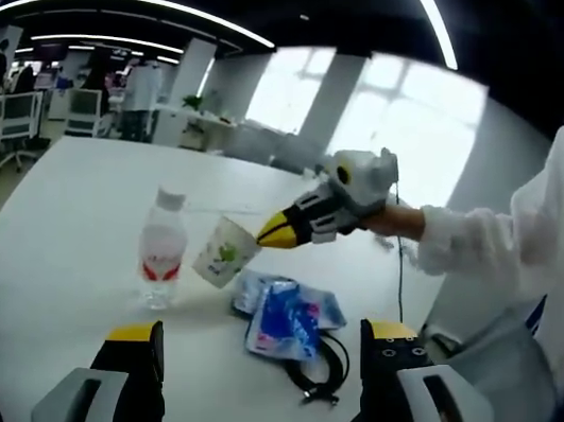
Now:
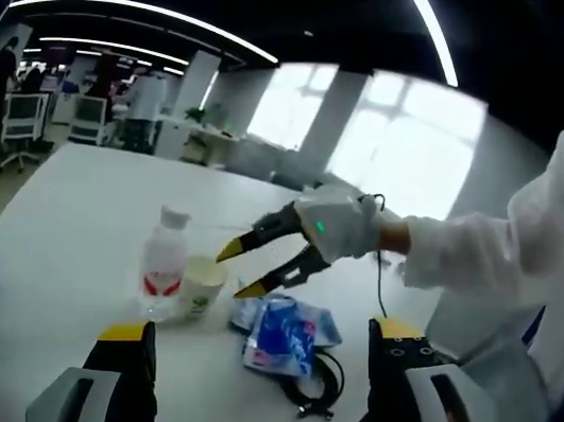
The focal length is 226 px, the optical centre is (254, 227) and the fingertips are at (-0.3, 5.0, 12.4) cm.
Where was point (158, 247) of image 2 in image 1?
[156, 231]
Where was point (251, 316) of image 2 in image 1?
[253, 299]
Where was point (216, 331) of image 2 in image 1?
[217, 315]
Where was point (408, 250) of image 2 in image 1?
[420, 238]
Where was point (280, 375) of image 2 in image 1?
[284, 359]
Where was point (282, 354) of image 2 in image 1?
[285, 338]
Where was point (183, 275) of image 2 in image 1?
[182, 258]
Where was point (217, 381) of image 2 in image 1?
[220, 366]
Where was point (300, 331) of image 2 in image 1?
[303, 314]
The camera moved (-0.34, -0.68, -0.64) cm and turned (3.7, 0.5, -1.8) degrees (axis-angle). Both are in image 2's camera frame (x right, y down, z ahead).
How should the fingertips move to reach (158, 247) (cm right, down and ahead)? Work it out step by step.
In image 1: (156, 231)
Lens distortion: small
Corrected for the turn = (156, 231) rotated by (-3.7, -0.5, 1.8) degrees = (153, 243)
Disparity in x = 153 - 158 = -5 px, too small to triangulate
Depth ~ 23.2 cm
Right of the camera ~ -10.5 cm
Down from the camera ~ 2.2 cm
Offset = (right, down, depth) - fingertips = (-10.5, 2.2, 23.2) - (-0.3, 5.0, 12.4) = (-10.2, -2.8, 10.8) cm
Between the fingers? no
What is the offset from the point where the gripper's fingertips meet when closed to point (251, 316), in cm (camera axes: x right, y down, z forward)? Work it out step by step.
In image 1: (253, 299)
Lens distortion: small
Corrected for the turn = (253, 299) rotated by (-3.7, -0.5, 1.8) degrees = (248, 315)
Disparity in x = 248 - 251 = -3 px, too small to triangulate
Depth ~ 36.5 cm
Right of the camera ~ -0.6 cm
Down from the camera ~ 15.3 cm
Offset = (right, down, depth) - fingertips = (-0.6, 15.3, 36.5) - (-0.3, 5.0, 12.4) = (-0.3, 10.3, 24.1) cm
Between the fingers? no
